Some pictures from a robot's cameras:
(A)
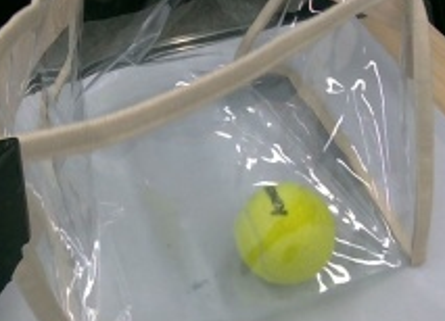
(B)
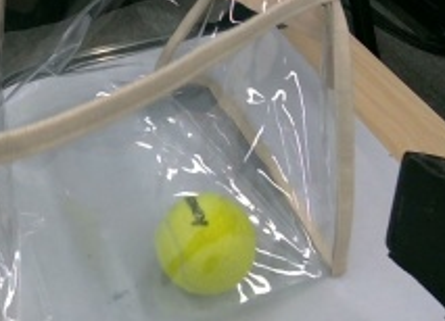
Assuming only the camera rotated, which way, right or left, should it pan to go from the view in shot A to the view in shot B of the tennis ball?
Right

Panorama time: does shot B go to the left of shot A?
No

